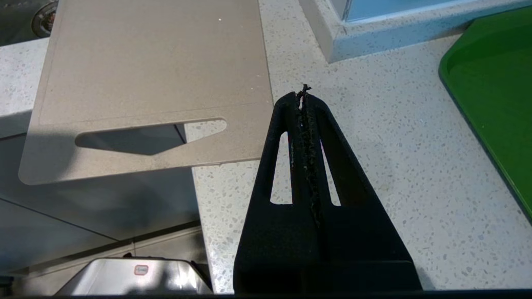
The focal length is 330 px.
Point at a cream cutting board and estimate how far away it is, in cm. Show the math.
Location: (154, 32)
Endpoints: (44, 61), (263, 36)
Size in the image = √((263 − 44)² + (61 − 36)²) = 220 px
Physical size ≈ 25.8 cm
Depth = focal length × physical size / size in the image = 330 × 25.8 / 220 = 38.7 cm
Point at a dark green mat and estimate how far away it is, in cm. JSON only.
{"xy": [529, 98], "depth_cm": 36.5}
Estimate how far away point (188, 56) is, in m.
0.383
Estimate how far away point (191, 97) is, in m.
0.358
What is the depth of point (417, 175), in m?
0.320
